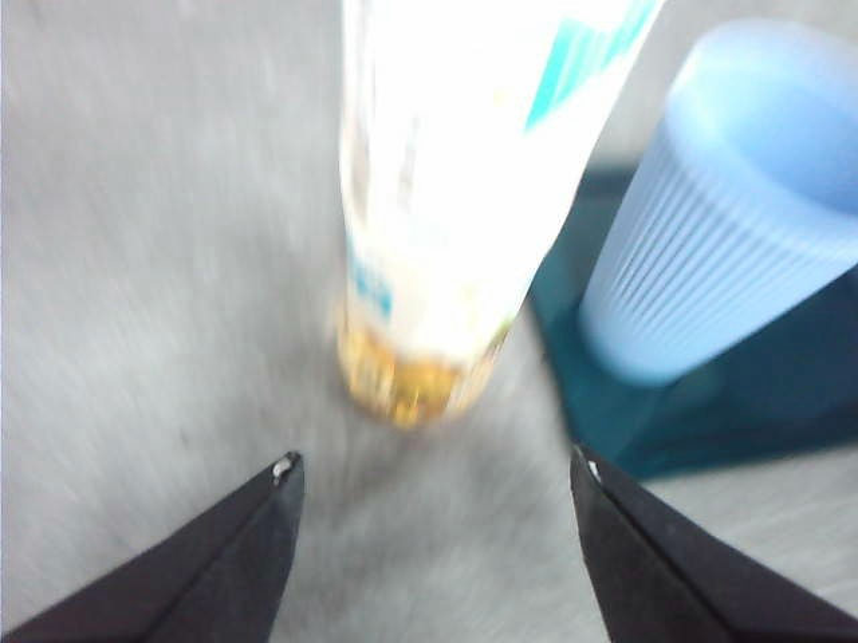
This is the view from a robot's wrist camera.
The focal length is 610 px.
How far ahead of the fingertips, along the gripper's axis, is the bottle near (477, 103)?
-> 0.010 m
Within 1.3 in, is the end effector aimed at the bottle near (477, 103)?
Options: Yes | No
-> No
